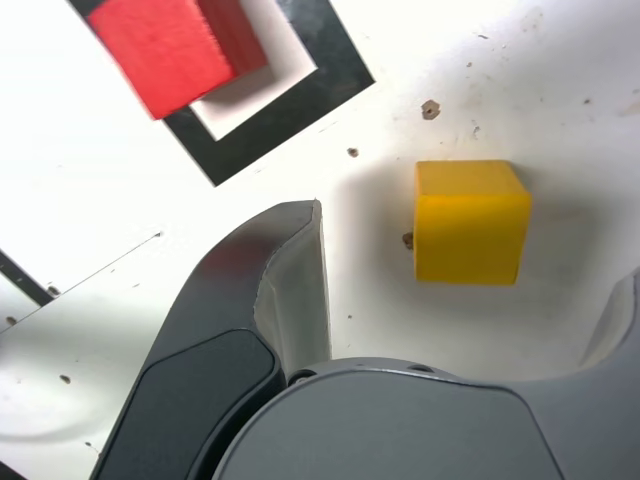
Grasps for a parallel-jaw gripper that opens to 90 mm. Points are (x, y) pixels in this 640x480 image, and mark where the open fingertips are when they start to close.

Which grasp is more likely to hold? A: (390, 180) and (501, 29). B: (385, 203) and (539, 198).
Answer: B

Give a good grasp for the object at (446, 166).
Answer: [[388, 208], [535, 209]]

